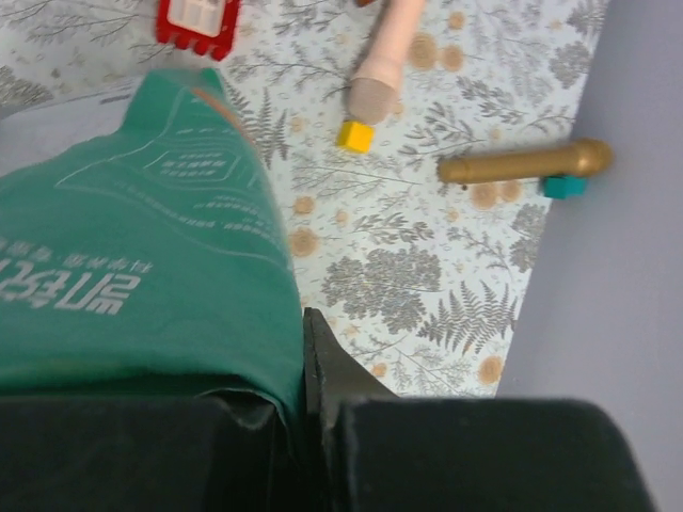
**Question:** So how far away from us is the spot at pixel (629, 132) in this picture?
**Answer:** 0.59 meters

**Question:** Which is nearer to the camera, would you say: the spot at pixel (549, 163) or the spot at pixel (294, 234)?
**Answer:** the spot at pixel (294, 234)

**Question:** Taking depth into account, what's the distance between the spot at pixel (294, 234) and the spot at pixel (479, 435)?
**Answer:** 0.45 meters

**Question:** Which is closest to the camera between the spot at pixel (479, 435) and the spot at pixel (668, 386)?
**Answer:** the spot at pixel (479, 435)

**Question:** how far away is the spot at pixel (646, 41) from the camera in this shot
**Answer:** 0.59 meters

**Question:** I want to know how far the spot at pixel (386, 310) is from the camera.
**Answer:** 0.55 meters

